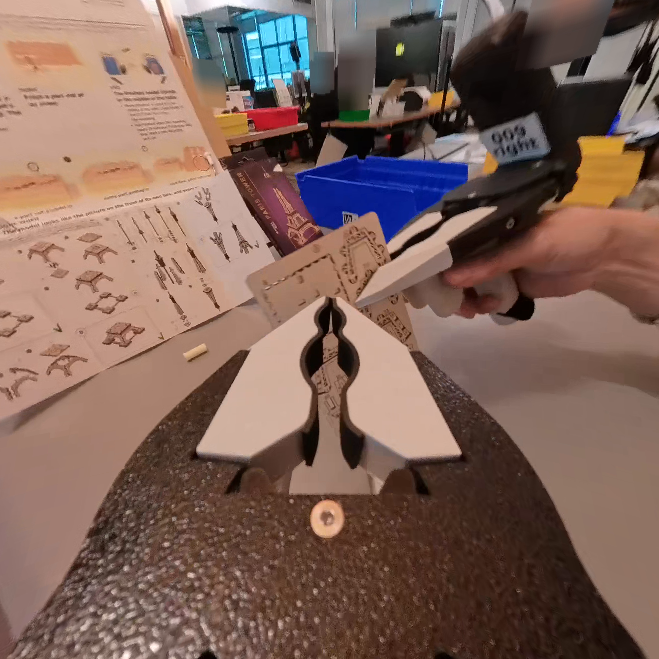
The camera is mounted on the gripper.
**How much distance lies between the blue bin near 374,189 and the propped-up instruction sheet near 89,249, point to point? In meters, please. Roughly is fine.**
0.41m

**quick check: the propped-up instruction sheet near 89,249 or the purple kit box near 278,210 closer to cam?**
the propped-up instruction sheet

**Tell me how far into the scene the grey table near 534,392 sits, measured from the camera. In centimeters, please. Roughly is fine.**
26cm

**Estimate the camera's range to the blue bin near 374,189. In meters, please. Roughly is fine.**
0.47m

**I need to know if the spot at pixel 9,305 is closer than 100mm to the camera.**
no

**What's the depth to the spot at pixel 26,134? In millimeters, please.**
307mm

